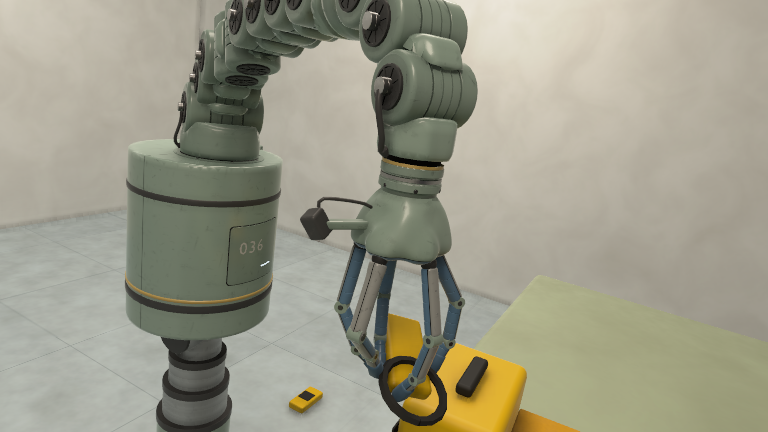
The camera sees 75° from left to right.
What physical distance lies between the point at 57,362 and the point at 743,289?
3.26 m

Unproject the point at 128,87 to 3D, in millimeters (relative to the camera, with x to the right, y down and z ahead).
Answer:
(-1925, -968, 3794)

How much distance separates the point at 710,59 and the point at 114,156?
3935mm

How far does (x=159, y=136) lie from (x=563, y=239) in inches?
126.89

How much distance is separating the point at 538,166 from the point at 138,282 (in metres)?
2.55

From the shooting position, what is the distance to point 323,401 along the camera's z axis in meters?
2.04

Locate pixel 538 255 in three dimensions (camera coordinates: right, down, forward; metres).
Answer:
(0.959, 0.245, 3.125)

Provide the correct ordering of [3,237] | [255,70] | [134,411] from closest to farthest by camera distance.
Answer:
[255,70], [134,411], [3,237]

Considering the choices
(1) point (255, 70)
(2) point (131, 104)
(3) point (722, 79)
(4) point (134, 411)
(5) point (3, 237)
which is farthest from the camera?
(2) point (131, 104)

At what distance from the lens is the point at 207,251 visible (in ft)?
3.00

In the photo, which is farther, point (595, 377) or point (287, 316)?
point (287, 316)

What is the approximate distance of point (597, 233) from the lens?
2937 mm

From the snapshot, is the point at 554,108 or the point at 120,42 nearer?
the point at 554,108

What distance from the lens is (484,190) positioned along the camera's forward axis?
322.8cm

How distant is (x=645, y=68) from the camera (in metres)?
2.69

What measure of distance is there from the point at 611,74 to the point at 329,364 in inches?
84.49

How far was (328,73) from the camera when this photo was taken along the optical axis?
12.012 ft

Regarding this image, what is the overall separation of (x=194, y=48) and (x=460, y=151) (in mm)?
2491

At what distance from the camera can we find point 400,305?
9.948 feet

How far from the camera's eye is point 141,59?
12.561 feet

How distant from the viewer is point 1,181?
10.531ft

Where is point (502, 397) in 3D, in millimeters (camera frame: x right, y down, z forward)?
(172, 263, 730)

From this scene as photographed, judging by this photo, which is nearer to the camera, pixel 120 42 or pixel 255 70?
pixel 255 70
